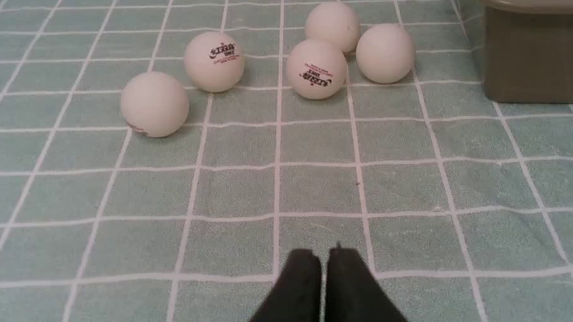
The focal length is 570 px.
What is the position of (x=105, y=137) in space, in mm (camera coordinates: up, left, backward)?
(14, 110, -352)

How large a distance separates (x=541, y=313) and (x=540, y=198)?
0.07m

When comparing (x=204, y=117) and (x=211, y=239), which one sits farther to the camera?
(x=204, y=117)

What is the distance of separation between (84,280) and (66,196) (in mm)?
60

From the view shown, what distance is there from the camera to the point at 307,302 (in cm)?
9.2

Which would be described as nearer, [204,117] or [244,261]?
[244,261]

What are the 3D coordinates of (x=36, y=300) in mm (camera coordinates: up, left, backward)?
(-64, 114, -268)

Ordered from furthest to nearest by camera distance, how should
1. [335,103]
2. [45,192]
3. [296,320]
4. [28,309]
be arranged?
[335,103] → [45,192] → [28,309] → [296,320]

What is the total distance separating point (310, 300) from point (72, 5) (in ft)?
1.47

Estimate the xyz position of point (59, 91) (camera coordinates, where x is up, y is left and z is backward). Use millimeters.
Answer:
(47, 151, -387)

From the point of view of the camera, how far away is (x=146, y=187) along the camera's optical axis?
0.32 m

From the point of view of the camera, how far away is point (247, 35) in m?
0.44

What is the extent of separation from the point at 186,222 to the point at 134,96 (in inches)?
3.37

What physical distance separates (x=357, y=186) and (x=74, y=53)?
23.8cm

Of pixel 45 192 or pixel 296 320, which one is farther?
pixel 45 192

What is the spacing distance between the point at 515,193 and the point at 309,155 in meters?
0.12

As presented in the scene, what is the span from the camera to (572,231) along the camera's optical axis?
29.0cm

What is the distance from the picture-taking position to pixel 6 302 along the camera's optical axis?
26.8 centimetres

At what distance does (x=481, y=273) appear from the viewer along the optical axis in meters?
0.27

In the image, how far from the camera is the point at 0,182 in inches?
12.79

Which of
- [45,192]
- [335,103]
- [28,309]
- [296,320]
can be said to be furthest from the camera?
[335,103]

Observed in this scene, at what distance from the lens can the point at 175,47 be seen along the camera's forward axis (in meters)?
0.43

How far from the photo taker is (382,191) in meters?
0.31
